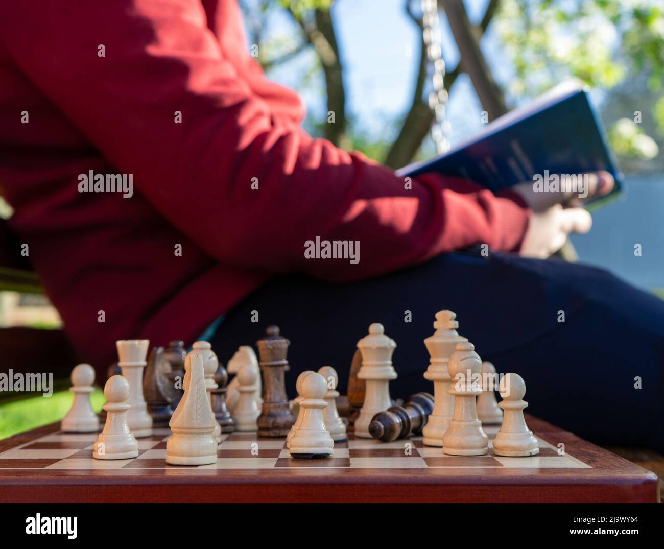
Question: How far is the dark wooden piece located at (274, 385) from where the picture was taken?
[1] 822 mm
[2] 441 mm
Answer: 1

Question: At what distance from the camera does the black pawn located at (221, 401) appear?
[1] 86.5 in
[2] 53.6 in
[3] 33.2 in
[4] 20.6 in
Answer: 3

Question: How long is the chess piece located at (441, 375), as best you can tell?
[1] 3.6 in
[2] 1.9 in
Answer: 1

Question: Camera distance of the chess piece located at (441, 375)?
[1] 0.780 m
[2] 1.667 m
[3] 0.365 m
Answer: 1

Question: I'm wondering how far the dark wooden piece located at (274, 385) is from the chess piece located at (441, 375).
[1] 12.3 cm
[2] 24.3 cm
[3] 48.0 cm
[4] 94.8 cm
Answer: 1

